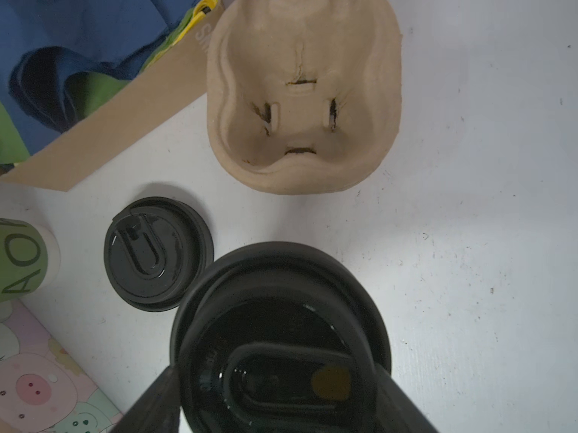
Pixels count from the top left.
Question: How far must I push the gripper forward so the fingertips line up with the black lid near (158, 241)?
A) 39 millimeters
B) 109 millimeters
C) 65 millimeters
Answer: B)

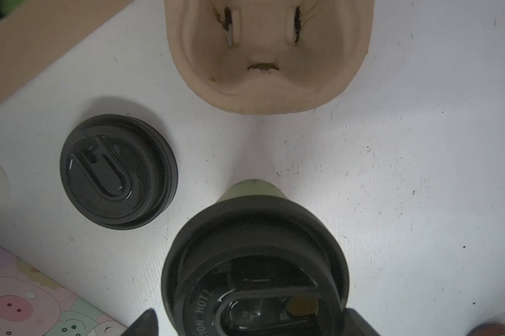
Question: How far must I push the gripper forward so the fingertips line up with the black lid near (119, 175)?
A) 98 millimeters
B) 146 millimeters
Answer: A)

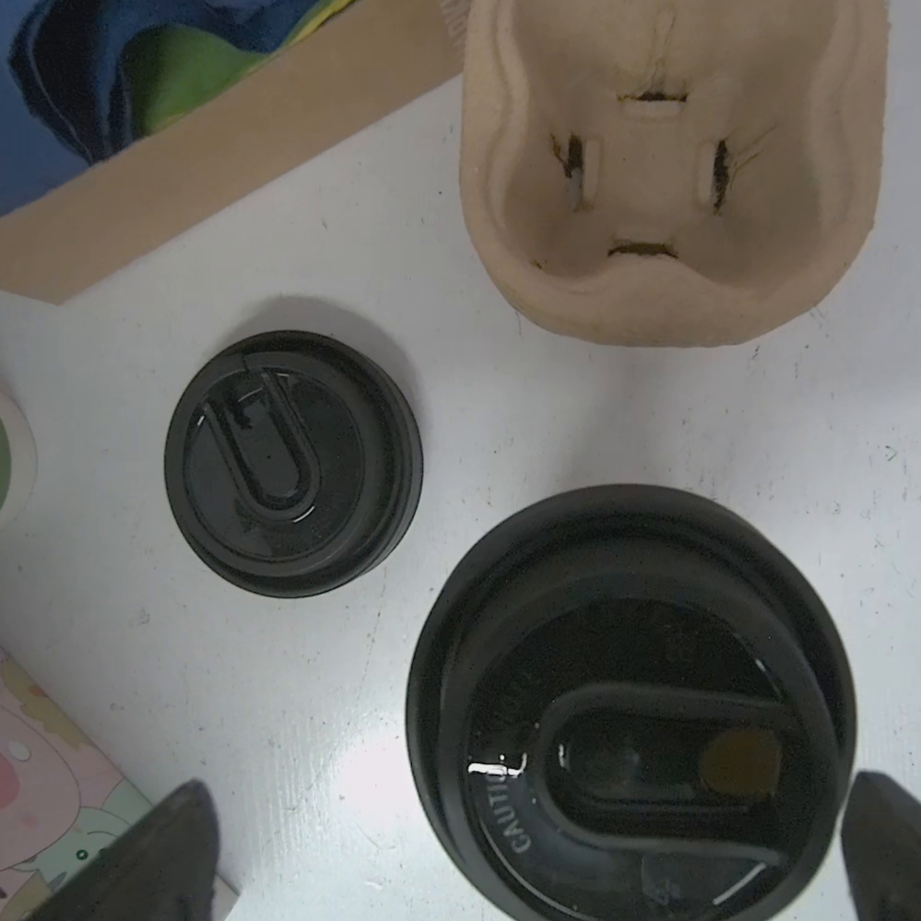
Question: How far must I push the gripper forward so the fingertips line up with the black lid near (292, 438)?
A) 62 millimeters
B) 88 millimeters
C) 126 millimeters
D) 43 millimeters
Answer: C)

